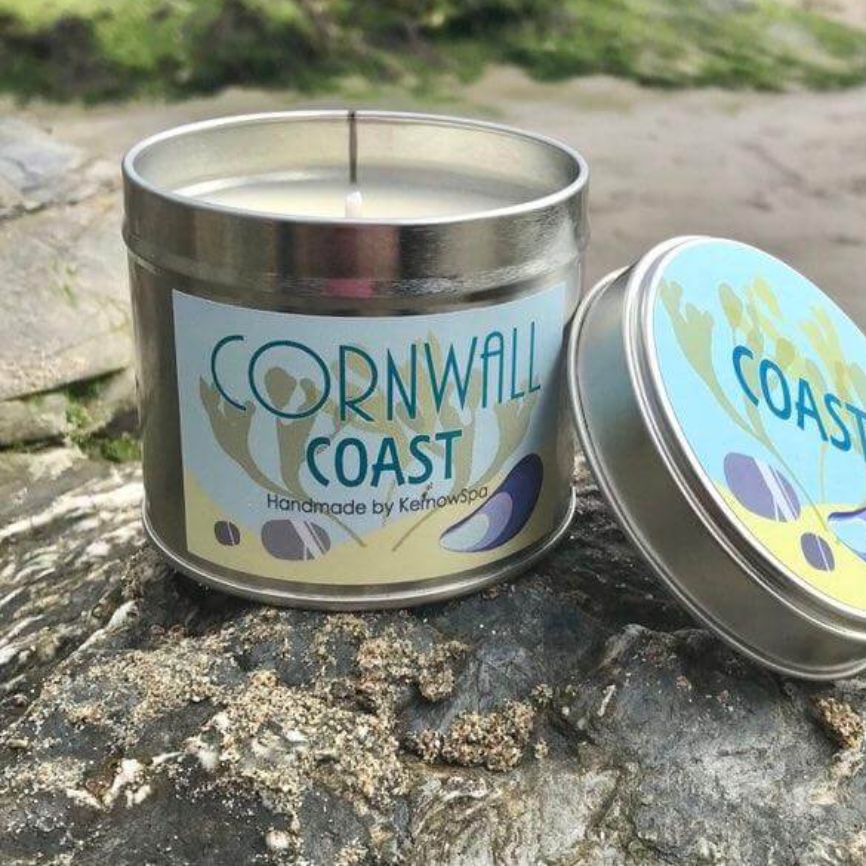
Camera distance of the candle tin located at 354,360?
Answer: 298 mm
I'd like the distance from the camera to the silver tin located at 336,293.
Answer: 295 mm
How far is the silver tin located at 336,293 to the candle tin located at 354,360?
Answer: 11 mm
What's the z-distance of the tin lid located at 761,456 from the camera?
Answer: 311 mm
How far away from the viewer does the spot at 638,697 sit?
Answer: 307 mm
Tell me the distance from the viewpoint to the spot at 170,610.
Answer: 334 mm
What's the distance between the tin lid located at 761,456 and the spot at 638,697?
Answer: 44 mm
